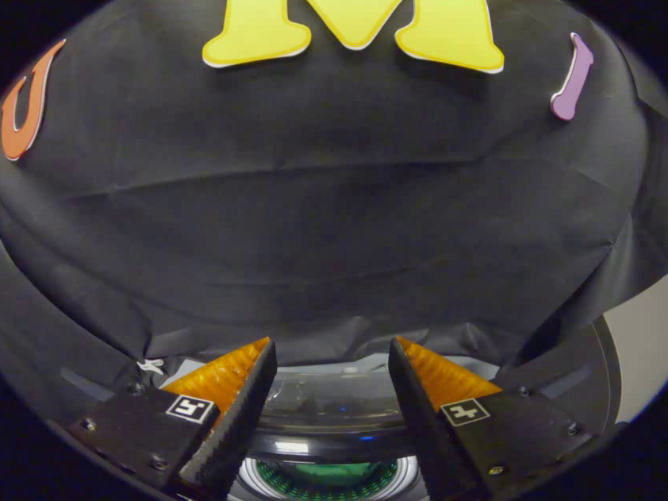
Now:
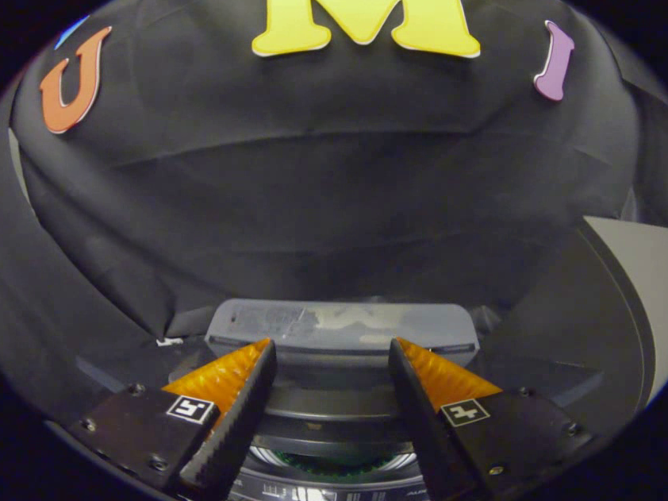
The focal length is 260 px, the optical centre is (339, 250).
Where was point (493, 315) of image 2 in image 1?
[479, 332]
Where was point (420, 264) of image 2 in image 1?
[404, 290]
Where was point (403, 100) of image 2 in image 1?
[400, 123]
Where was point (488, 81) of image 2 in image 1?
[504, 101]
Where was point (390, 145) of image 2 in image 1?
[379, 177]
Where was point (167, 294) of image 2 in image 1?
[142, 319]
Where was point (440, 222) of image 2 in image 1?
[428, 252]
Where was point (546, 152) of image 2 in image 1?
[548, 176]
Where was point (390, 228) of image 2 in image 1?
[374, 260]
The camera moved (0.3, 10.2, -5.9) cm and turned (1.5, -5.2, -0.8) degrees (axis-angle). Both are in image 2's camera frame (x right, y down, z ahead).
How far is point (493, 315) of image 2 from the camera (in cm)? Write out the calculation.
Same point in image 1: (479, 332)
Lens distortion: too large to triangulate
Depth: about 88.8 cm
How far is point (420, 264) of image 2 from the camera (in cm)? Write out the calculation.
Same point in image 1: (404, 290)
Lens distortion: too large to triangulate
Depth: about 74.0 cm
